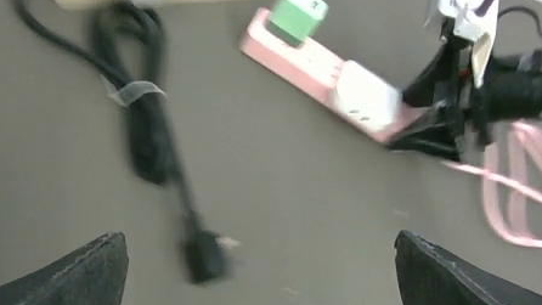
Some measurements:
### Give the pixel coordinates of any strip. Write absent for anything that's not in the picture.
<287, 60>

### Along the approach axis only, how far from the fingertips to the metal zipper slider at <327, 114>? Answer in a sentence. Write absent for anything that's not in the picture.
absent

